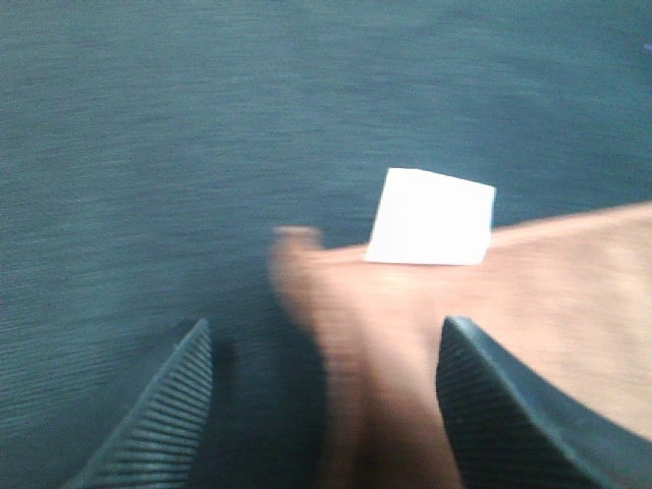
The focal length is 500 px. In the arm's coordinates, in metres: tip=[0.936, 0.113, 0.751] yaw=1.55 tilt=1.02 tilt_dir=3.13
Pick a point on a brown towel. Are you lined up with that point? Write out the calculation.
Brown towel: pixel (560, 289)
Where the gripper would land if lowered straight down: (321, 391)
Gap right in the image ≈ 0.077 m
Gap up in the image ≈ 0.035 m
Image right, in the arm's axes = (cos(yaw), sin(yaw)) = (cos(1.55), sin(1.55)) = (0.021, 1.000)
Image up, in the arm's axes = (-sin(yaw), cos(yaw)) = (-1.000, 0.021)
Move = gap right × image right + gap up × image up = 0.077 × (0.021, 1.000) + 0.035 × (-1.000, 0.021) = (-0.033, 0.078) m
Target = tip + move = (0.936, 0.113) + (-0.033, 0.078) = (0.903, 0.191) m
Distance to move = √((-0.033)² + 0.078²) = 0.085 m
Lined up (within 0.02 m)? 0.085 ≥ 0.02, so no
